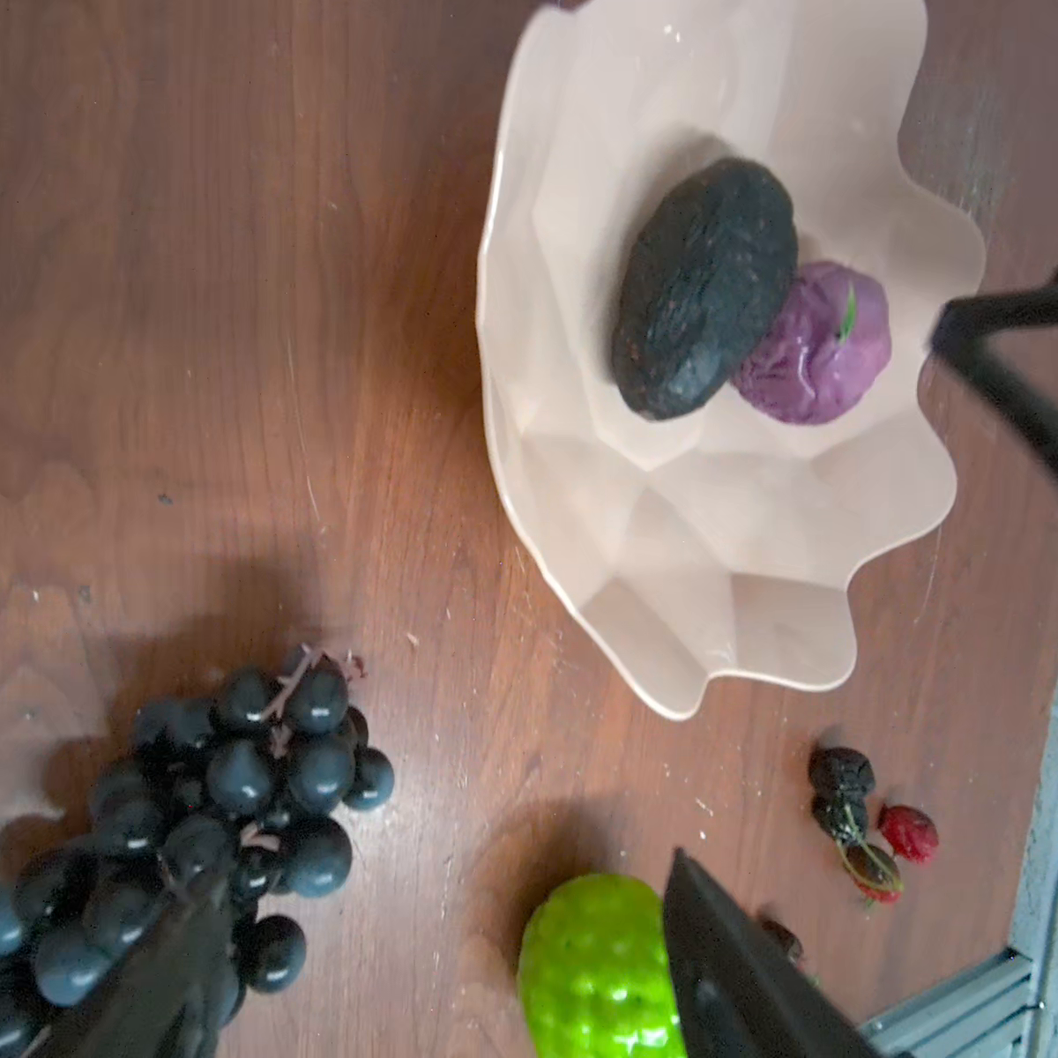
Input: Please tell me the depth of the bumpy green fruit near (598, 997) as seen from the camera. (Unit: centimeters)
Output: Somewhere near 22.0 centimeters.
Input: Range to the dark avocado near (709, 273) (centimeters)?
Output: It's 21.0 centimeters away.
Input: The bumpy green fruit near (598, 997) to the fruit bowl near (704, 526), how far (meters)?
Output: Just about 0.176 meters.
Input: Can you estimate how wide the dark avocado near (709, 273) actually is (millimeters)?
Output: I'd say 59 millimeters.
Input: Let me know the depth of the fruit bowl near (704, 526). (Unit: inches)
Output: It's roughly 10.0 inches from the lens.
